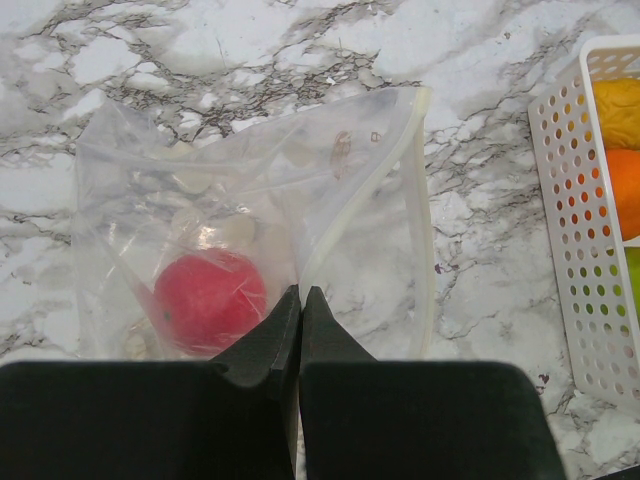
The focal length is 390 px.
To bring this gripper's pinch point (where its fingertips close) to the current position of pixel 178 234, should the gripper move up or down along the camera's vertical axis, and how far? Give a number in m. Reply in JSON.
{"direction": "up", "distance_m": 0.028}

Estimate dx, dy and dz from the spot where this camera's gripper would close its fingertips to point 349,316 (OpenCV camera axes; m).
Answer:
(0.029, 0.042, 0.187)

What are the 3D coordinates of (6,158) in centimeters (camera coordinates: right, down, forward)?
(-26.5, -7.2, 32.5)

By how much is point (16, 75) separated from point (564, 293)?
20.28 inches

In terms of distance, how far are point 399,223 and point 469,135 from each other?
0.110 m

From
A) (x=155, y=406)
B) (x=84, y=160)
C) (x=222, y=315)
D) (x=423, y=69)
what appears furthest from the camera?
(x=423, y=69)

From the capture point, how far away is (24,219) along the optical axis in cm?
32.0

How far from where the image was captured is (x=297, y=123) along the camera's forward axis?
0.351m

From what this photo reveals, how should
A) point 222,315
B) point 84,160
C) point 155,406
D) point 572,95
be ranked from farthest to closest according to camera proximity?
1. point 84,160
2. point 572,95
3. point 222,315
4. point 155,406

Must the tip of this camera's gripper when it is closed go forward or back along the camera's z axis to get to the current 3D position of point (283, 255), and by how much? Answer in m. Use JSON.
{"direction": "forward", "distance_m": 0.170}

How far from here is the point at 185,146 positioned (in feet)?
1.116

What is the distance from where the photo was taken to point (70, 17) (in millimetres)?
345

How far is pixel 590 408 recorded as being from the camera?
0.347m

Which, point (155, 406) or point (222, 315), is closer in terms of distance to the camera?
point (155, 406)

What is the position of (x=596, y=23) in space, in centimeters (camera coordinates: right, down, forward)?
(27.9, -22.6, 39.6)

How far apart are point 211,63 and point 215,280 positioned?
0.699ft

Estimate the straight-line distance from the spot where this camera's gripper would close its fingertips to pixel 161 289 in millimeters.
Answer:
145

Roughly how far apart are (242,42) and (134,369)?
383 millimetres

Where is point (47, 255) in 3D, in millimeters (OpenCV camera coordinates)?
(-227, 9, 318)

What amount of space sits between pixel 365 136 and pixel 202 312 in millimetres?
207

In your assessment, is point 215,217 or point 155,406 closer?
point 155,406

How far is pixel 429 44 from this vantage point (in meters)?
0.375

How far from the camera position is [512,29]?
0.386m

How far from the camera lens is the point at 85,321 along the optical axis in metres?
0.315

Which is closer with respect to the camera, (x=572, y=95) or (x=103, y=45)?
(x=572, y=95)

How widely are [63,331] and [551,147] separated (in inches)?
17.31

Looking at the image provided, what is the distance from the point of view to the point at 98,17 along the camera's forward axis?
1.139ft
